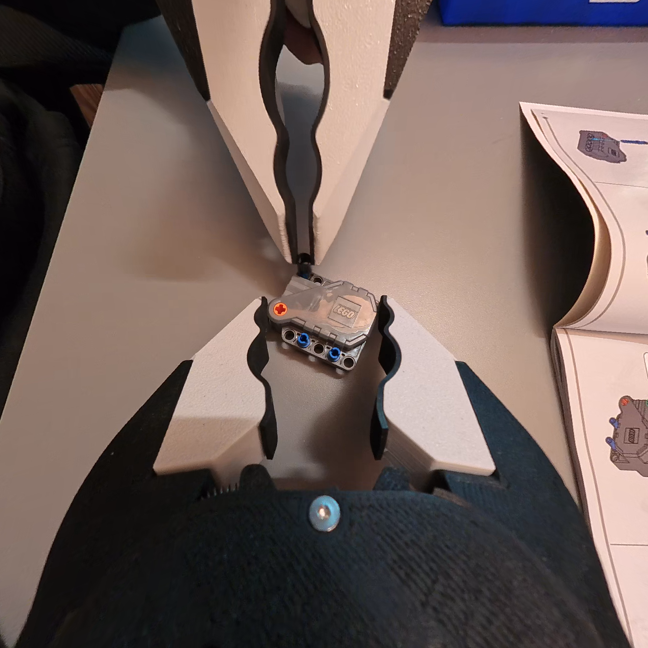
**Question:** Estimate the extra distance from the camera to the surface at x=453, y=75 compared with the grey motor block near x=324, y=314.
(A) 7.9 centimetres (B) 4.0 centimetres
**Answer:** A

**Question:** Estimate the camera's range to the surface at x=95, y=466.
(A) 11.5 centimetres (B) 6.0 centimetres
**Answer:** B

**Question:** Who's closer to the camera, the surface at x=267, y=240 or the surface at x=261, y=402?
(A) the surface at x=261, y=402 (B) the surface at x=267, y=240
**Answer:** A

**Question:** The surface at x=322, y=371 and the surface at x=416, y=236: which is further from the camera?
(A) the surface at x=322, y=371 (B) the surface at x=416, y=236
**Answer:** B

